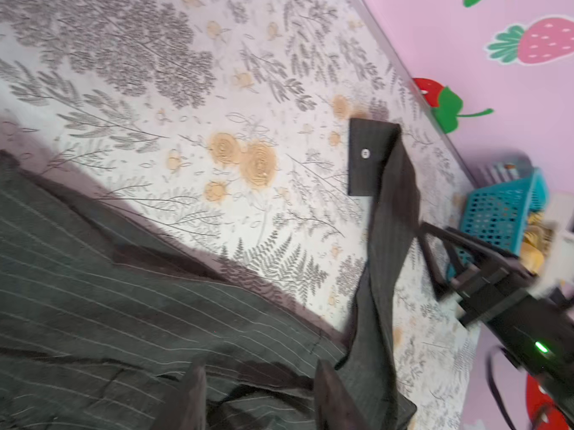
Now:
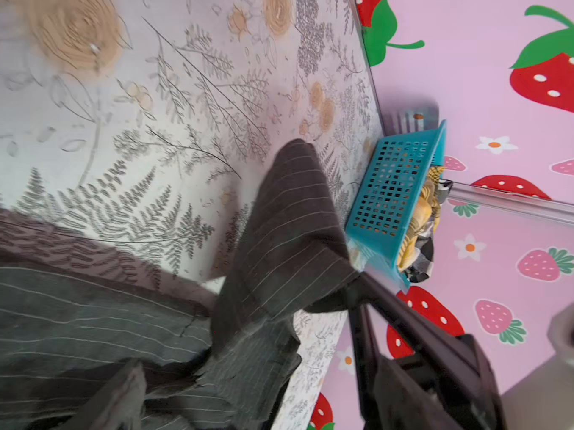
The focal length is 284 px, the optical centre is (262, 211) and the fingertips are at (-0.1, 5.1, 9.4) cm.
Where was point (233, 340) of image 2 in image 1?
[348, 363]
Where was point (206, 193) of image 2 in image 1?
[321, 248]
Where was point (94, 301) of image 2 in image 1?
[267, 311]
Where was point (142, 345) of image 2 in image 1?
[286, 355]
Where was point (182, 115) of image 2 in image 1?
[306, 200]
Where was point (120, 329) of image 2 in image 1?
[275, 339]
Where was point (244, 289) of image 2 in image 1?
[358, 323]
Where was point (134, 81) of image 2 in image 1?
[282, 186]
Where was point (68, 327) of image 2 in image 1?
[251, 330]
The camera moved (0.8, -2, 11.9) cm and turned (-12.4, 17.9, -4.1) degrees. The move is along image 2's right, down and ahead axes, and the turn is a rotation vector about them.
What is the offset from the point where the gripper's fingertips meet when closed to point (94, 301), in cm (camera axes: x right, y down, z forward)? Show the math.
Match in image 1: (267, 311)
Lens distortion: small
With the camera's turn undone = (267, 311) rotated by (12.4, -17.9, 4.1) degrees = (172, 245)
Disparity in x = 172 - 94 = 78 px
Pixels from centre = 172 - 262 = -90 px
Depth = (focal length × move right - pixels from centre × move ahead) / disparity = (284 × 0.8 - (-90) × 11.9) / 78 = (227.2 - (-1071)) / 78 = 1298.2 / 78 = 16.6 cm
Right of the camera ≈ -9.8 cm
Down from the camera ≈ 4.9 cm
Offset = (right, down, depth) - fingertips = (-9.8, 4.9, 16.6) - (-0.1, 5.1, 9.4) = (-9.7, -0.2, 7.2) cm
Is that point where the fingertips would close? no
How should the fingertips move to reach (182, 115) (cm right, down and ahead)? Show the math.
Match in image 1: (306, 200)
Lens distortion: small
With the camera's turn undone = (306, 200) rotated by (12.4, -17.9, 4.1) degrees = (219, 137)
Disparity in x = 219 - 182 = 37 px
Pixels from centre = 219 - 262 = -43 px
Depth = (focal length × move right - pixels from centre × move ahead) / disparity = (284 × 0.8 - (-43) × 11.9) / 37 = (227.2 - (-511.7)) / 37 = 738.9 / 37 = 20.0 cm
Right of the camera ≈ -5.6 cm
Down from the camera ≈ -6.3 cm
Offset = (right, down, depth) - fingertips = (-5.6, -6.3, 20.0) - (-0.1, 5.1, 9.4) = (-5.5, -11.4, 10.6) cm
Is that point where the fingertips would close? no
